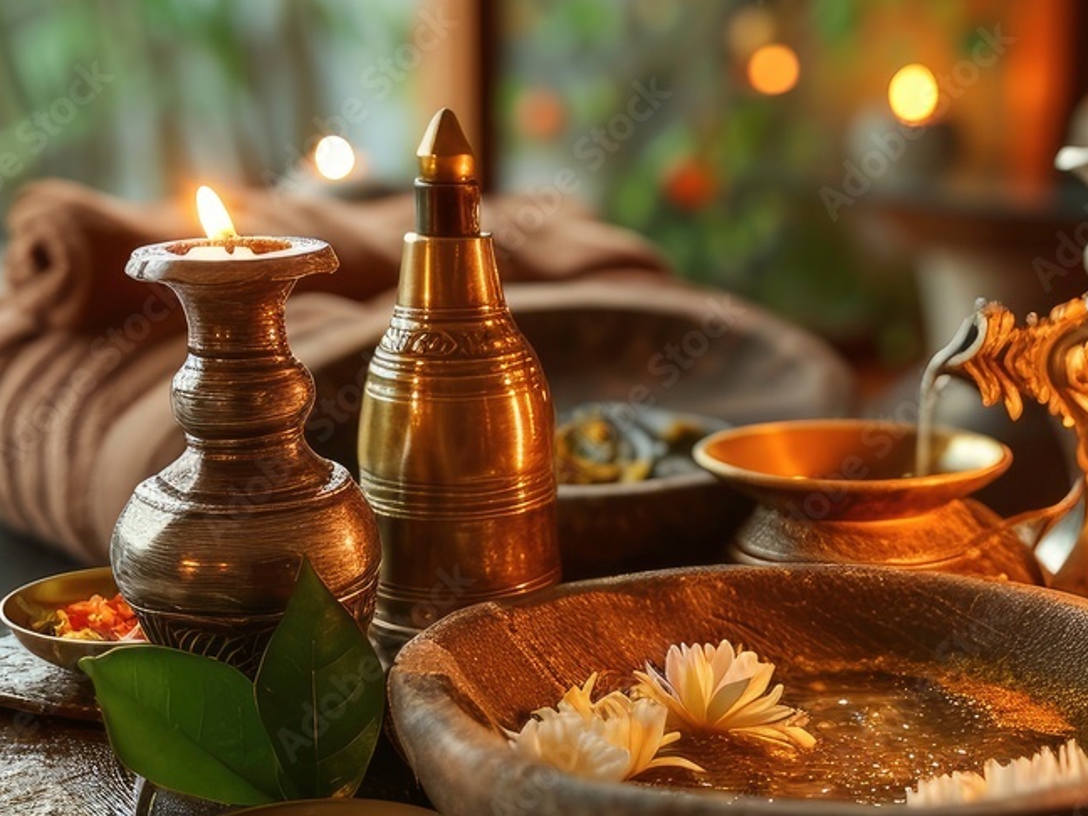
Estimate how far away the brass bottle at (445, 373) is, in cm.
84.5
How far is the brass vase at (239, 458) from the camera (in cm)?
75.6
